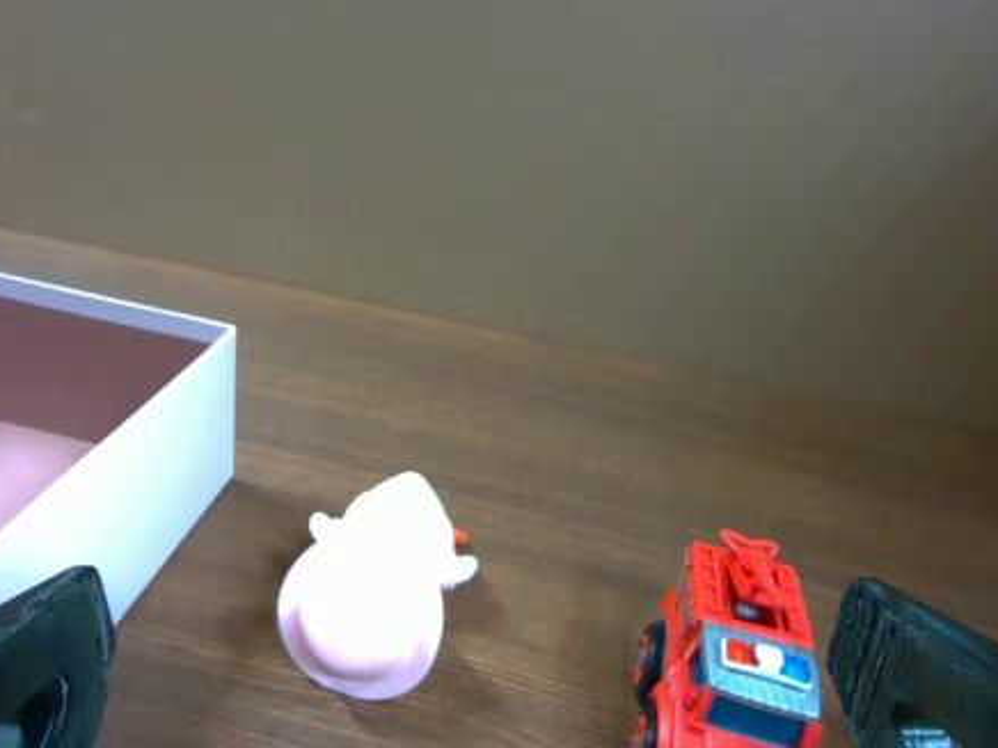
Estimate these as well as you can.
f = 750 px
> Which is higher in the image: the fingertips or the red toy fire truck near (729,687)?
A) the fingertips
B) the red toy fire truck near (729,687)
A
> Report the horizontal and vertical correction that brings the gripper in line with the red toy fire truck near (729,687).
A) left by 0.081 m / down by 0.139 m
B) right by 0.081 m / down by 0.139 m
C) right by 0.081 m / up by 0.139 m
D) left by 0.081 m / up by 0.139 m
B
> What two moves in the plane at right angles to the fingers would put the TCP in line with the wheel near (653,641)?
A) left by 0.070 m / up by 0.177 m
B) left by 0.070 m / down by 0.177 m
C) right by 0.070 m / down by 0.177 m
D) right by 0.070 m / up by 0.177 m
C
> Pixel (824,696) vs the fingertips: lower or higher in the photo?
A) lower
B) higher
A
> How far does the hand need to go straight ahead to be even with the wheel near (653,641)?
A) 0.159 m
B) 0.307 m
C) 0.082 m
A
